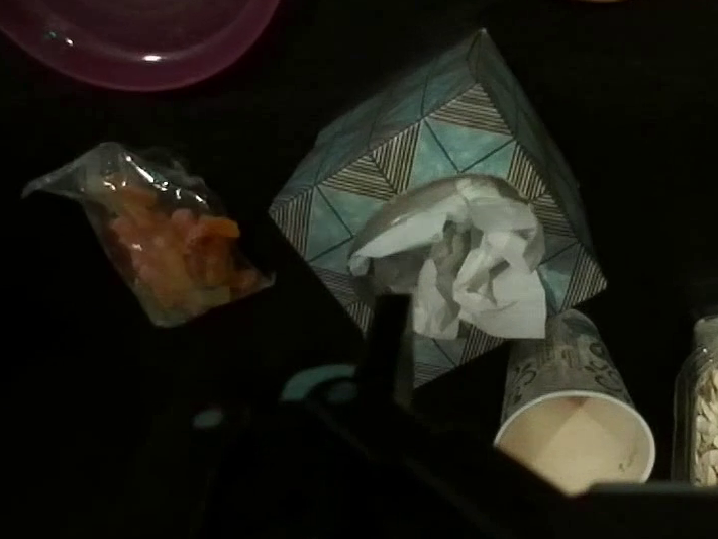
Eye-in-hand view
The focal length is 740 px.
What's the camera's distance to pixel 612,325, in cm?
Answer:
47.9 cm.
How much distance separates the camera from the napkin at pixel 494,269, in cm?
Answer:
30.8 cm.
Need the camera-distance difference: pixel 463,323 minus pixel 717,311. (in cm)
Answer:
-12.3 cm.
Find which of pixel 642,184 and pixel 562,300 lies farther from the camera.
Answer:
Pixel 642,184.
